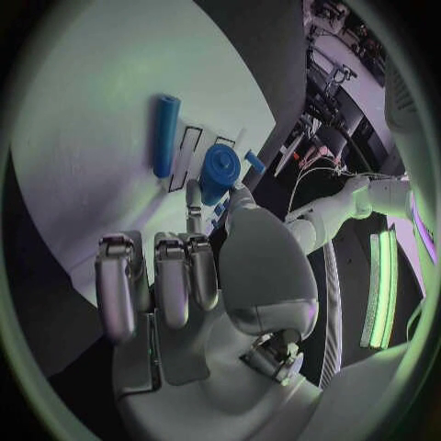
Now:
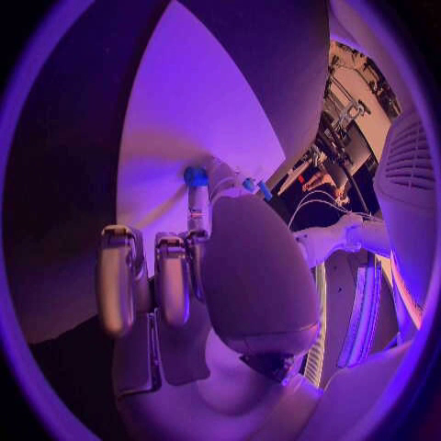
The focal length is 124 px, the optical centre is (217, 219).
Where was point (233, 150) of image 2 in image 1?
[188, 95]
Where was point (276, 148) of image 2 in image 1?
[260, 103]
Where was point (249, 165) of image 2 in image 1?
[226, 126]
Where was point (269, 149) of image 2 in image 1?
[251, 102]
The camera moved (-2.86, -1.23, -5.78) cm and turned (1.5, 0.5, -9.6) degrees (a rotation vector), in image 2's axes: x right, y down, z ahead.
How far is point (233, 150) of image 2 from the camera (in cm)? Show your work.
Same point in image 1: (188, 95)
Lens distortion: too large to triangulate
Depth ≈ 13.5 cm
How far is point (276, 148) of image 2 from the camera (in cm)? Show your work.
Same point in image 1: (260, 103)
Lens distortion: too large to triangulate
Depth ≈ 21.2 cm
